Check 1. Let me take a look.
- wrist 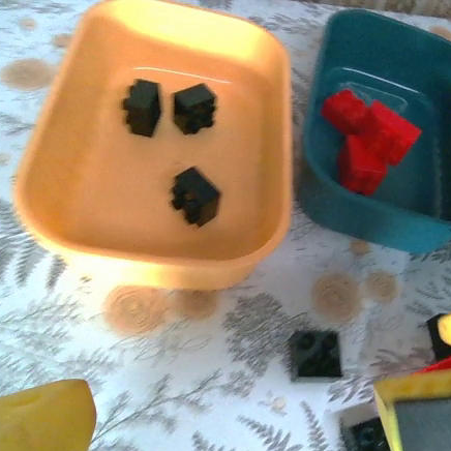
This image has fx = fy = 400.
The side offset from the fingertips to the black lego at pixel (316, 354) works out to 0.7 inches to the right.
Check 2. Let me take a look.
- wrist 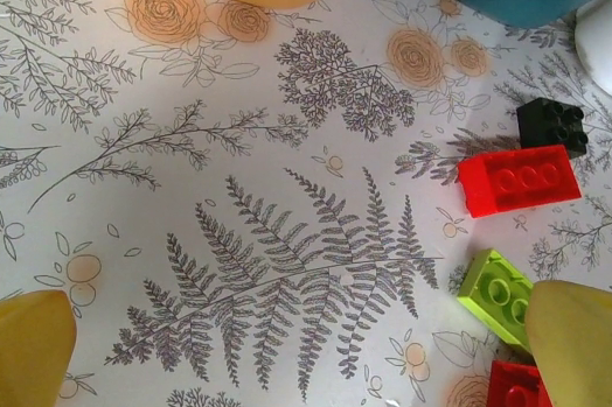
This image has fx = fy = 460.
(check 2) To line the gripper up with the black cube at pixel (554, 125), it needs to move 6.2 inches to the right.
